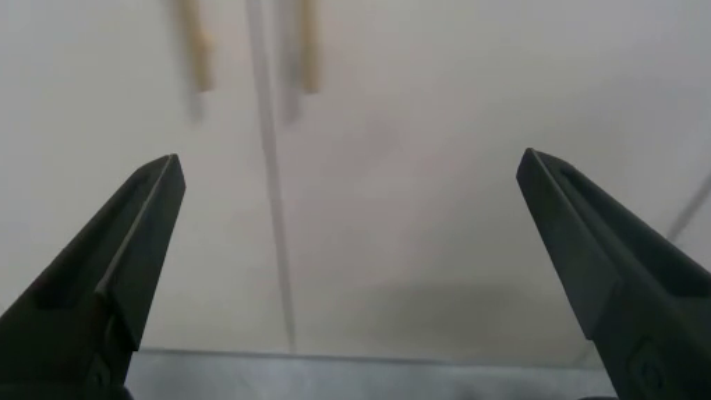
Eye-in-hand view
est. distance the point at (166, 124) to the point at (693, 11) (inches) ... 15.1
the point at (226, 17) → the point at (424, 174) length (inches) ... 8.2
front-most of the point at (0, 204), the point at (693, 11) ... point at (693, 11)
